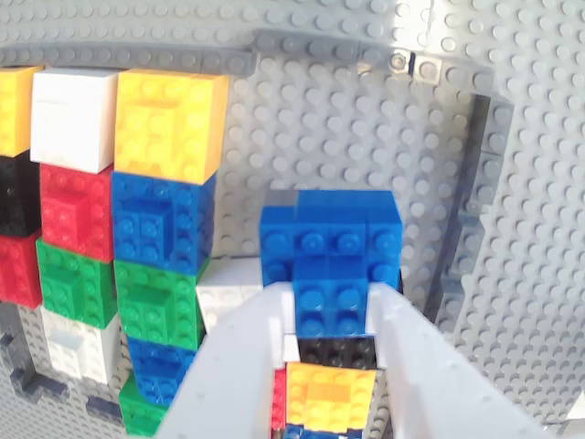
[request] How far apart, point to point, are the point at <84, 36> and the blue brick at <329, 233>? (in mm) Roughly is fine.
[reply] 122mm
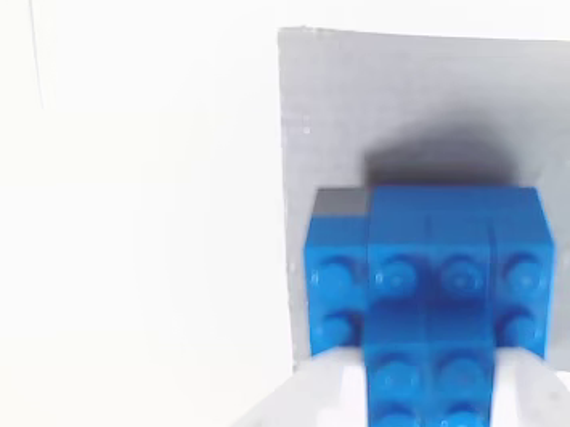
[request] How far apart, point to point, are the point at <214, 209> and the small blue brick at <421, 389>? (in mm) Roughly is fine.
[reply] 48mm
